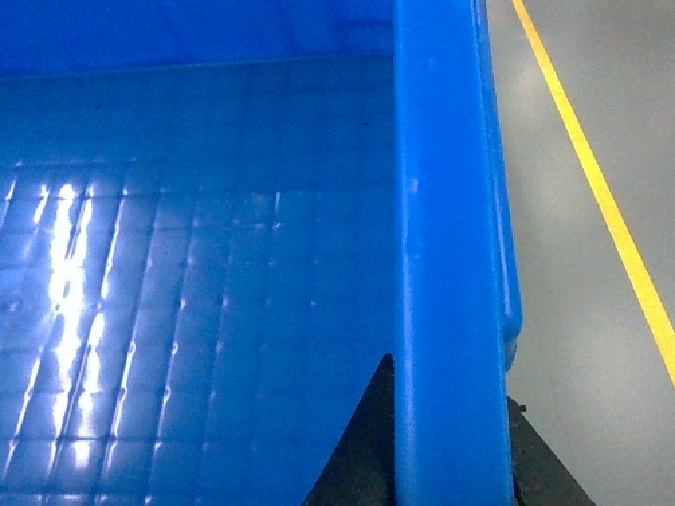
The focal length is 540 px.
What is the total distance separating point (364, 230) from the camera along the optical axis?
265 mm

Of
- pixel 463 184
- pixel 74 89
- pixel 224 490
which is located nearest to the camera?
pixel 463 184

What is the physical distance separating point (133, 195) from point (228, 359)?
0.358ft

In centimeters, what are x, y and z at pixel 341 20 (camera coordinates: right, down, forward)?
(0.2, -12.5, 28.6)

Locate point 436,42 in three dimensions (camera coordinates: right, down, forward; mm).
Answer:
(18, -39, 97)

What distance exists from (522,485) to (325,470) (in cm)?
2.5

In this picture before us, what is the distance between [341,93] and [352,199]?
63 millimetres

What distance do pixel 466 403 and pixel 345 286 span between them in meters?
0.182

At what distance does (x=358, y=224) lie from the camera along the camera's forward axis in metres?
0.266

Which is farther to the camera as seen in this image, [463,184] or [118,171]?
[118,171]

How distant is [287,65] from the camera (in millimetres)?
303

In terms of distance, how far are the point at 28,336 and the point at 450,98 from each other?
0.837 feet

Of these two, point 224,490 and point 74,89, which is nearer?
point 224,490

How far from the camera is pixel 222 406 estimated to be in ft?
0.783

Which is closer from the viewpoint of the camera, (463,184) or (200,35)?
(463,184)

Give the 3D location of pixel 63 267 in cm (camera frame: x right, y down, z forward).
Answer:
(-13.9, 0.7, 28.3)

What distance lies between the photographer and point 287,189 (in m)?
0.279

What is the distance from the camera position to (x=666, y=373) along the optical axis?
1.130 metres

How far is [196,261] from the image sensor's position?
27.2cm

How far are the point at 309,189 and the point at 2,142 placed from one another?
0.628 feet

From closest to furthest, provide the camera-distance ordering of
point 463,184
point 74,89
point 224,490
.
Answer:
point 463,184 → point 224,490 → point 74,89

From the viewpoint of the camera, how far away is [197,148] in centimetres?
29.7

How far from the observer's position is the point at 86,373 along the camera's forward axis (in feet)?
0.844
